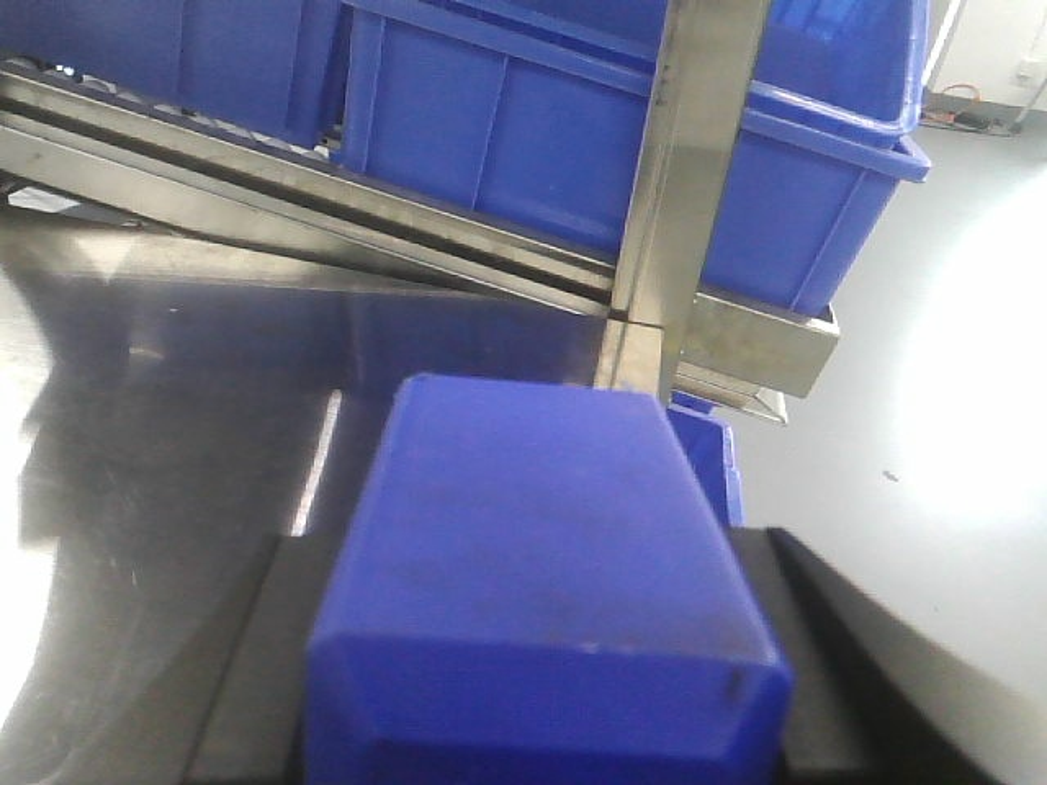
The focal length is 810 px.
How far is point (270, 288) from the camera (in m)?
0.628
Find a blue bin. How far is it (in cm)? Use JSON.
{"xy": [249, 64], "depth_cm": 72.4}
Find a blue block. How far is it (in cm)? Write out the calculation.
Pixel: (540, 617)
Endpoints: (332, 580), (743, 580)
Span in pixels = 743 - 332 = 411 px
Physical span ≈ 3.9 cm
Depth = focal length × physical span / span in pixels = 810 × 3.9 / 411 = 7.7 cm
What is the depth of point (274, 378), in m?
0.526
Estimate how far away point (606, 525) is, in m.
0.087
